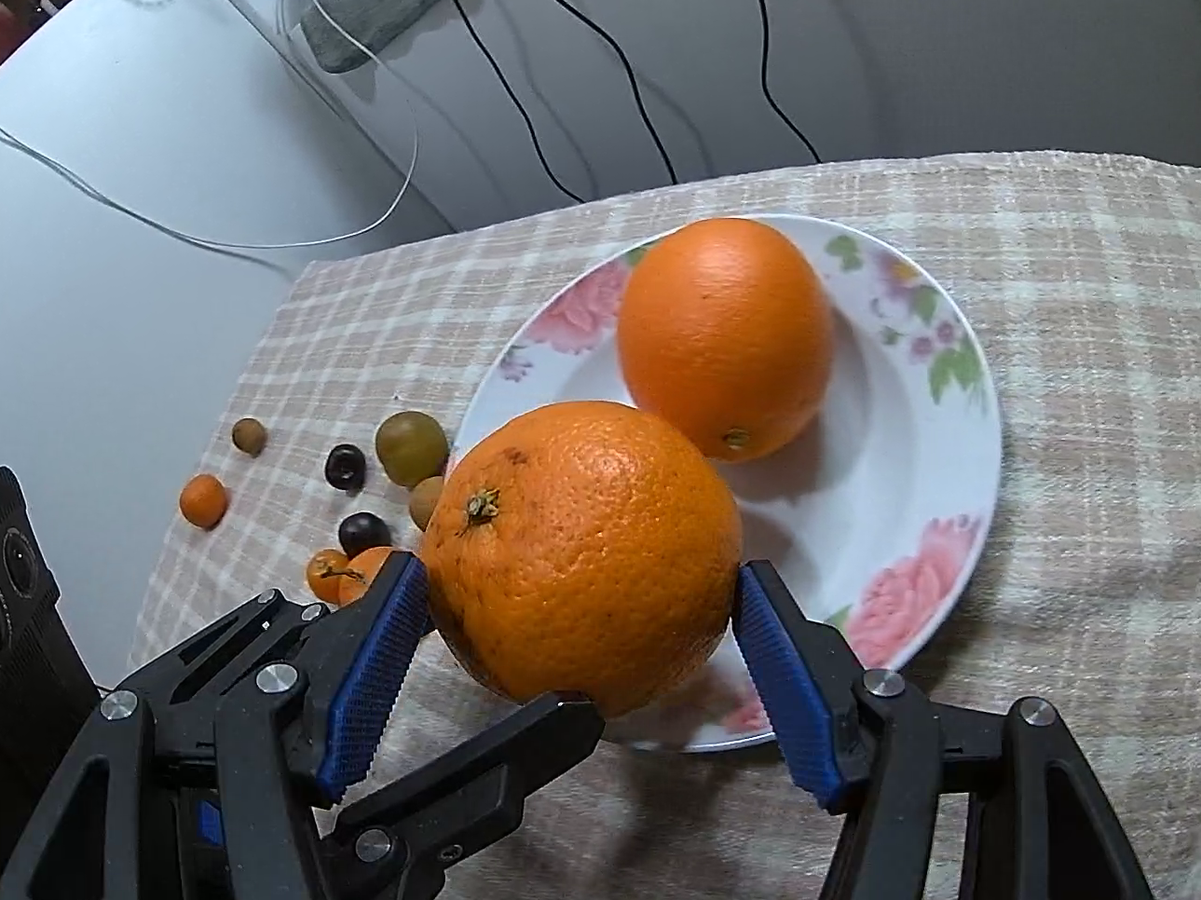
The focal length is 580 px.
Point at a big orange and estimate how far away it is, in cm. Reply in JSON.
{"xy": [581, 539], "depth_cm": 10.1}
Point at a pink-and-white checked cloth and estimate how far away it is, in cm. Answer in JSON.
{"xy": [706, 851], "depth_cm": 12.3}
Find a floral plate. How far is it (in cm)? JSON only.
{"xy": [872, 514], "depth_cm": 14.3}
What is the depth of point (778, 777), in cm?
12.8
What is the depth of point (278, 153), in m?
0.480
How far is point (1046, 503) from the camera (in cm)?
12.5
